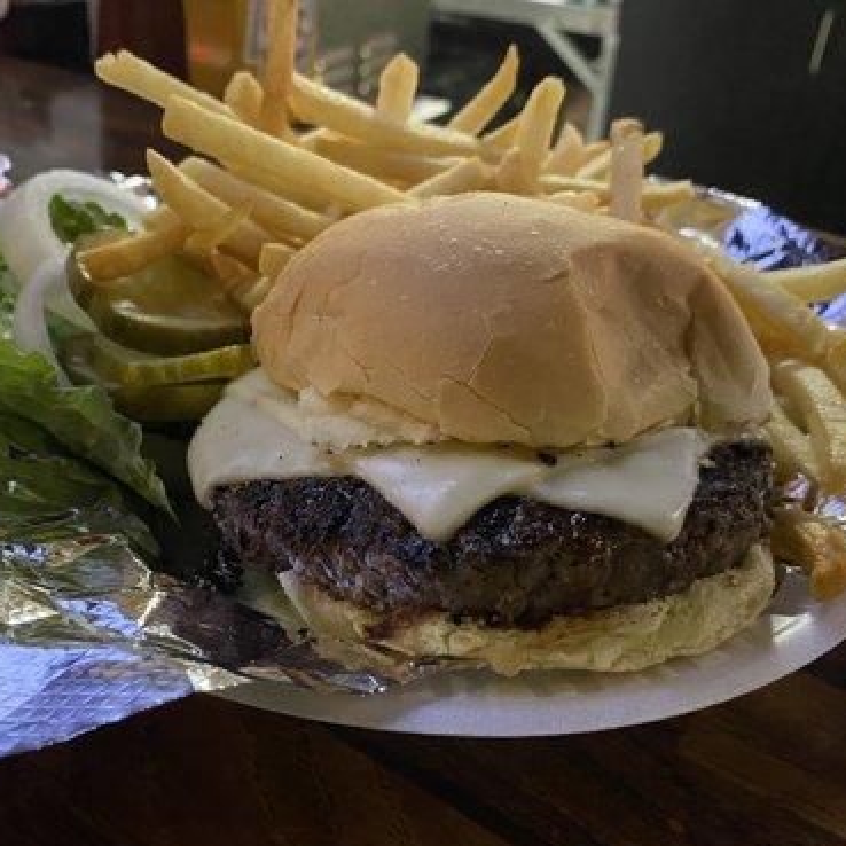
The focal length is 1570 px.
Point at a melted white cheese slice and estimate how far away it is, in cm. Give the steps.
Location: (450, 466)
Edges: (193, 443), (693, 494)
Size in pixels = √((693 − 193)² + (494 − 443)²) = 503 px
Actual size ≈ 10.2 cm
Distance = focal length × actual size / size in pixels = 1570 × 10.2 / 503 = 31.8 cm
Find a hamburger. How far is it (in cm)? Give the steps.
Location: (500, 441)
Edges: (225, 395), (771, 487)
Size in pixels = √((771 − 225)² + (487 − 395)²) = 554 px
Actual size ≈ 11.4 cm
Distance = focal length × actual size / size in pixels = 1570 × 11.4 / 554 = 32.3 cm
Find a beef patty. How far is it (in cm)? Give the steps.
Location: (494, 546)
Edges: (228, 546), (764, 533)
Size in pixels = √((764 − 228)² + (546 − 533)²) = 536 px
Actual size ≈ 10.8 cm
Distance = focal length × actual size / size in pixels = 1570 × 10.8 / 536 = 31.6 cm
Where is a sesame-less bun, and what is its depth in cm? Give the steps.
Location: (514, 326)
Edges: (267, 299), (762, 358)
Size in pixels = √((762 − 267)² + (358 − 299)²) = 499 px
Actual size ≈ 10.5 cm
Distance = focal length × actual size / size in pixels = 1570 × 10.5 / 499 = 33.0 cm
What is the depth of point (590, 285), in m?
0.326
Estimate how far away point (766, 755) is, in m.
0.309
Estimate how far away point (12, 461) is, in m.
0.363
